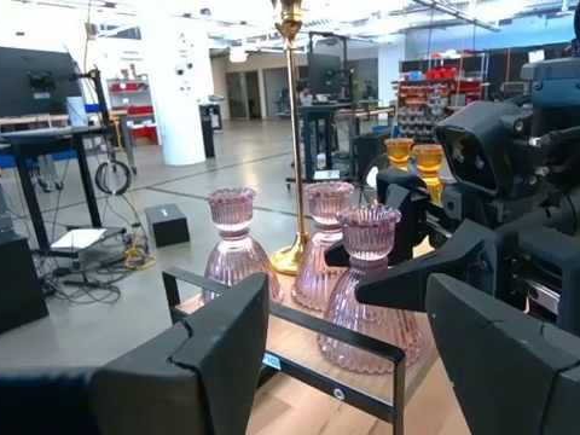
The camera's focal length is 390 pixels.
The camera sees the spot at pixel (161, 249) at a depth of 3.13m.
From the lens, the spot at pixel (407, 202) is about 0.27m away.
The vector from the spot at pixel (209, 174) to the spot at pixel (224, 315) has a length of 5.49m.
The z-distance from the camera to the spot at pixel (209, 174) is 5.43m.
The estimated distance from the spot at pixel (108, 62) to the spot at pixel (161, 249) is 3.68m.
